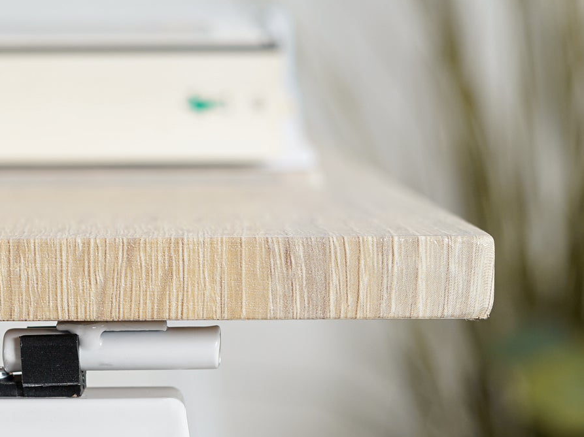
Not the pixel distance, the real one: how far is pixel column 155, row 251 from the white metal tube at pixel column 128, row 345? Measure in meters. A rough figure will do.
=> 0.03 m
What is the direct line distance between the black plastic bracket at pixel column 34, row 370 and pixel column 478, row 251? Measure in meters. A rough figure will do.
=> 0.10 m
The black plastic bracket at pixel column 34, row 370 — depth? Measure in meters. A rough figure will do.
=> 0.44 m
Please compare the folding hinge mechanism at pixel column 89, row 352 and pixel column 24, row 94 and say which is nearer to the camera.
=> the folding hinge mechanism at pixel column 89, row 352
